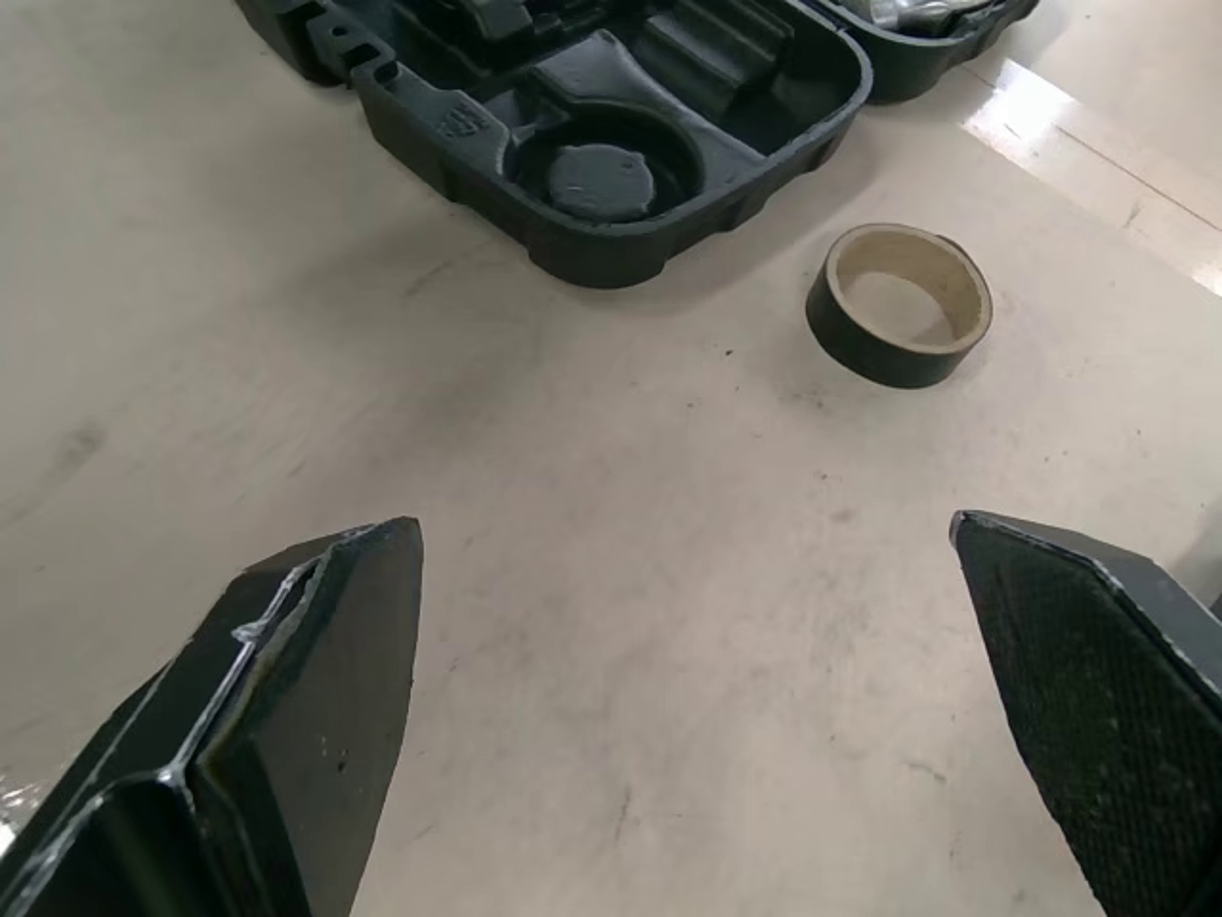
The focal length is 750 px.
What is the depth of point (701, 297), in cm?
23.8
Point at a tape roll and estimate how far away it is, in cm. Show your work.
Position in the image: (892, 358)
Opposite edges: (823, 268), (976, 341)
Span in pixels = √((976 - 823)² + (341 - 268)²) = 170 px
True span ≈ 5.0 cm
Distance = focal length × true span / span in pixels = 750 × 5.0 / 170 = 22.1 cm
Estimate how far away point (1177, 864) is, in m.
0.062
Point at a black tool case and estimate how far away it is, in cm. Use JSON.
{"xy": [617, 132], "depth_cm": 24.4}
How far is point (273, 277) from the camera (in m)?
0.228
